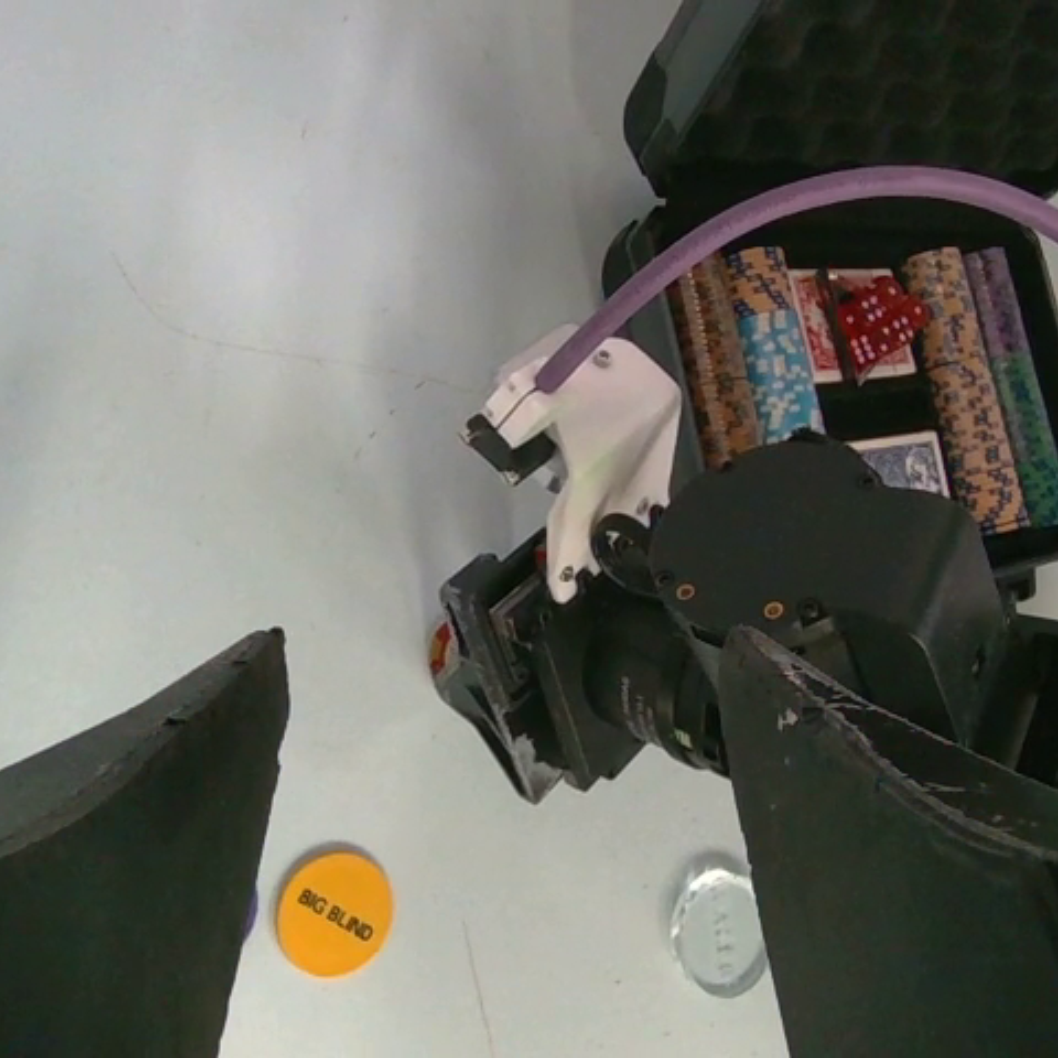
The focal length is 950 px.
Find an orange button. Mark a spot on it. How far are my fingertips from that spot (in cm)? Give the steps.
Where the fingertips would meet: at (498, 652), depth ≈ 14.9 cm
Orange button: at (336, 893), depth ≈ 38.0 cm
Forward = object depth - fingertip depth = 38.0 - 14.9 = 23.1 cm
Right of the fingertips ≈ -6.8 cm
Down from the fingertips ≈ 12.7 cm
Straight-line distance = sqrt(forward^2 + right^2 + down^2) = sqrt(23.1^2 + (-6.8)^2 + 12.7^2) = 27.2 cm
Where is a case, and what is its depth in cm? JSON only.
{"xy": [792, 89], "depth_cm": 43.6}
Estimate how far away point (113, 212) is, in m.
0.38
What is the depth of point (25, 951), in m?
0.07
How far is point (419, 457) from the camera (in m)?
0.43
